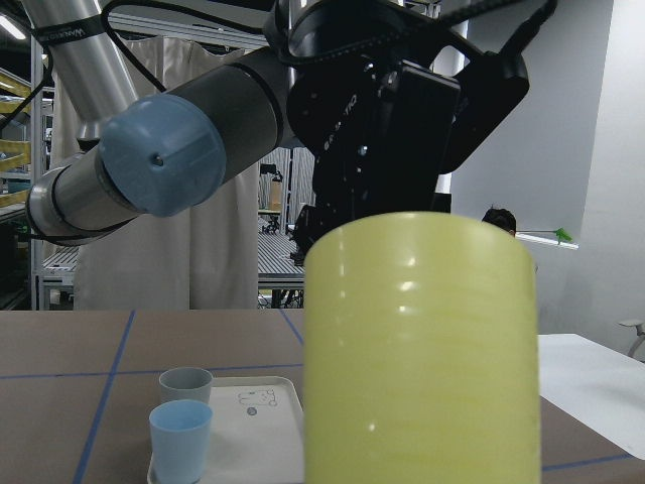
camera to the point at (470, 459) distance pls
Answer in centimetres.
12.3
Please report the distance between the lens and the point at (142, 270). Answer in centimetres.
179.6
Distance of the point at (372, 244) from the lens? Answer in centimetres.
14.4
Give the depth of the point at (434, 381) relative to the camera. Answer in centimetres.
12.7
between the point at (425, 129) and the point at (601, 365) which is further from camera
point at (601, 365)
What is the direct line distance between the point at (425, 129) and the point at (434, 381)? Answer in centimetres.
12.2
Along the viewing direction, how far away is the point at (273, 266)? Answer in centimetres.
215.4
